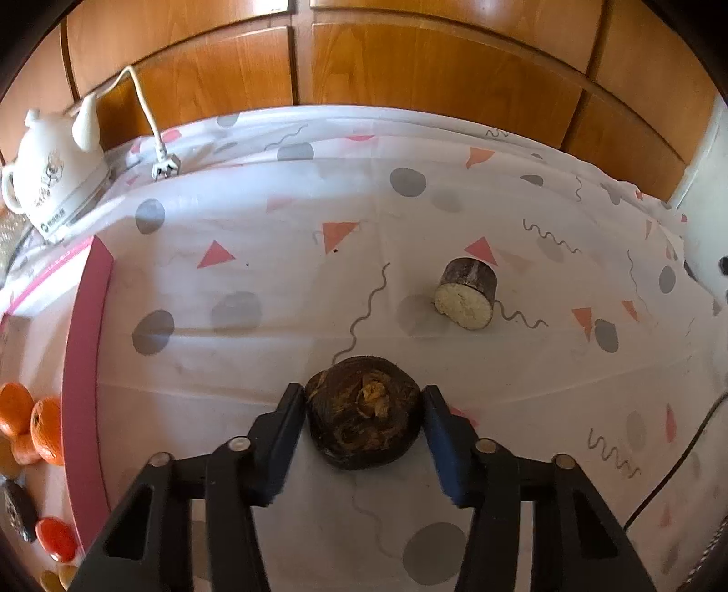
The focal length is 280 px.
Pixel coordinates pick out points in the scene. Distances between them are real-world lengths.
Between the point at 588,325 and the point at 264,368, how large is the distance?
0.708ft

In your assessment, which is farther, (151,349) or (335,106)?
(335,106)

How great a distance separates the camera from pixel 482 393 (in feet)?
0.424

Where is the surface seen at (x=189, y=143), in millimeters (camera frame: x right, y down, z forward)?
(-225, -226, 259)

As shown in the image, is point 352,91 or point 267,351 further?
point 352,91

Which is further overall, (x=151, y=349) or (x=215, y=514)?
(x=151, y=349)

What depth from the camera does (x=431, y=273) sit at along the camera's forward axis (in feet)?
0.558

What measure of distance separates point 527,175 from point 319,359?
26.1 centimetres

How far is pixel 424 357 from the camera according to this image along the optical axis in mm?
139

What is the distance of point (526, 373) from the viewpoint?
13.6 centimetres

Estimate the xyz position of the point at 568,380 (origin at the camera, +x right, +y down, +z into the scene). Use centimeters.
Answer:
(12.7, 3.8, 13.4)

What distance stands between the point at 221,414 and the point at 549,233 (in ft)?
0.931

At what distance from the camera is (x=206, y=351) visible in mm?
129

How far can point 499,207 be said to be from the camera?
21.4 cm

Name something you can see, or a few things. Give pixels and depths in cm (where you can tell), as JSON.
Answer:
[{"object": "cut chunk", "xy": [467, 292], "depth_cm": 13.1}, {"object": "pink tray", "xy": [80, 364]}]

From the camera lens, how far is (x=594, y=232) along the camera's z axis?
204mm

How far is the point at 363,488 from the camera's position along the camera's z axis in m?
0.102

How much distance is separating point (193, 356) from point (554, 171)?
0.355 meters
